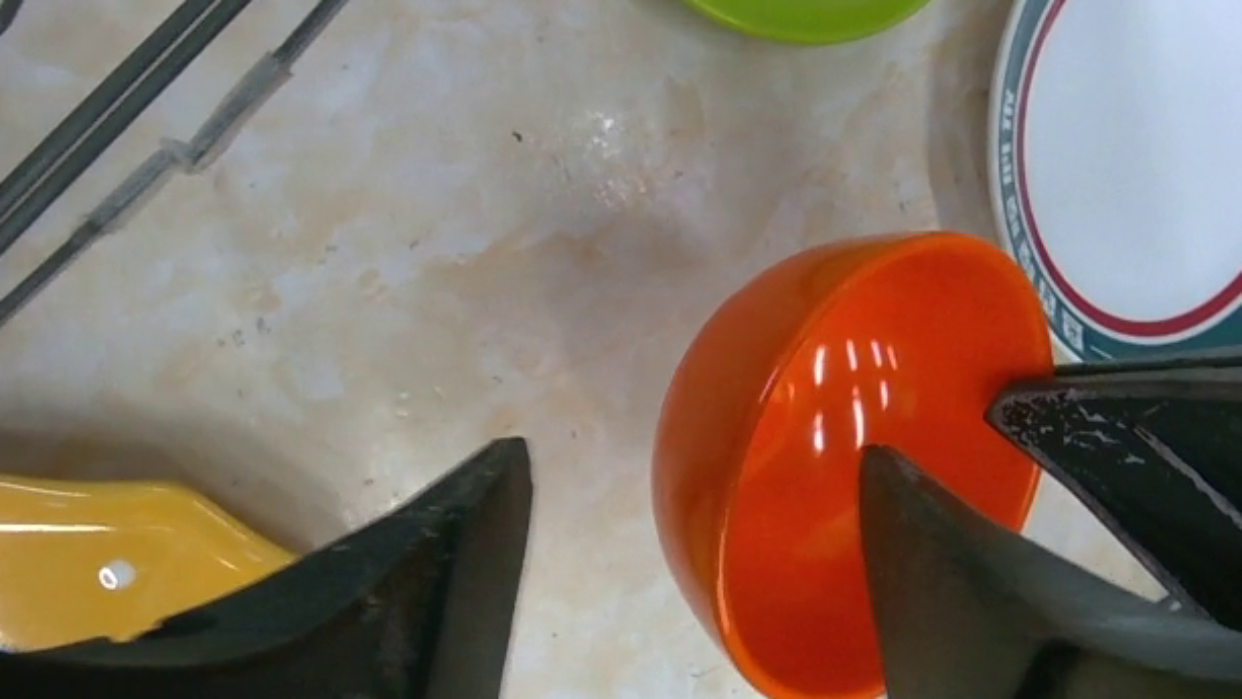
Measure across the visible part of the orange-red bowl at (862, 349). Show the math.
Physical span ≈ 10.4 cm
Edges: (701, 617), (1005, 256)
Span in the image = √((1005 - 701)² + (617 - 256)²) = 472 px
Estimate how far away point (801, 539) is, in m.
0.23
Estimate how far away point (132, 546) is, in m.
0.23
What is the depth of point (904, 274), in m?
0.21
